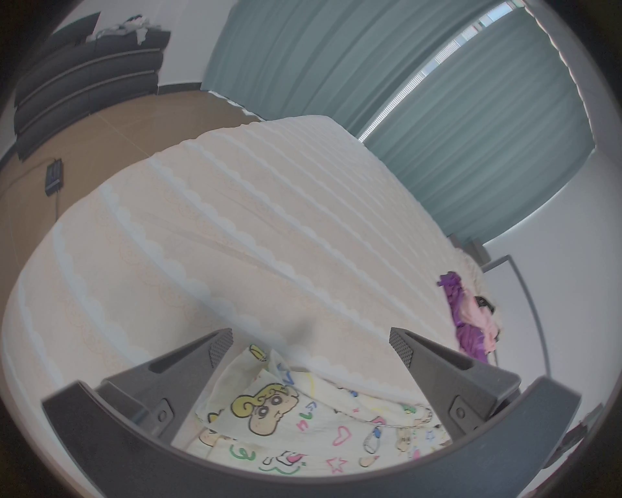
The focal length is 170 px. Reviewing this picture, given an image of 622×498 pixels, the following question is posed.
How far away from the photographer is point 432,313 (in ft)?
1.182

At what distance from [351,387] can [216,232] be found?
0.778 ft

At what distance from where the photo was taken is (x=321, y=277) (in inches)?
8.75

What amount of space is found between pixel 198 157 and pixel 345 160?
477 mm

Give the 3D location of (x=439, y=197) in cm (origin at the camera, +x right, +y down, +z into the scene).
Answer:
(122.4, -48.9, 131.6)

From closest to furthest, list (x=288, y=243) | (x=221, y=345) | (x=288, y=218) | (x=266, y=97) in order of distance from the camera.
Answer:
(x=221, y=345)
(x=288, y=243)
(x=288, y=218)
(x=266, y=97)

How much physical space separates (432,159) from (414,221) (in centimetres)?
94.5

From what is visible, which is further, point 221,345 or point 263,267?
point 263,267

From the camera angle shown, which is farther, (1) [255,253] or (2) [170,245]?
(1) [255,253]

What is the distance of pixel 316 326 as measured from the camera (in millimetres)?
182

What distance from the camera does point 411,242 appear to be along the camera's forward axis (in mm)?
502

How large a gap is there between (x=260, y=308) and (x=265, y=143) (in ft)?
1.101

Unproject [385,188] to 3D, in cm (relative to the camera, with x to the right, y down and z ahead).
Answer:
(31.3, -25.2, 64.2)

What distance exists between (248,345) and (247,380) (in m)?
0.032

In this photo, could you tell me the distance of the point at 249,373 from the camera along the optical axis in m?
0.112

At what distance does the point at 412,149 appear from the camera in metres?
1.113

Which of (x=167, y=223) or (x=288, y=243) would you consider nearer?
(x=167, y=223)

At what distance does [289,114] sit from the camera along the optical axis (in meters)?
1.232

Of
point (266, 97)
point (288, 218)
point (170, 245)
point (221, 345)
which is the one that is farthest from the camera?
point (266, 97)

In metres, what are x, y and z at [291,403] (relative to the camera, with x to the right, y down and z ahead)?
(-0.014, 0.116, 0.099)

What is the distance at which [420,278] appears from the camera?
1.341 feet

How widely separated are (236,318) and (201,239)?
90 millimetres

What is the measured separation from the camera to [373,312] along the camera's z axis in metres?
0.242
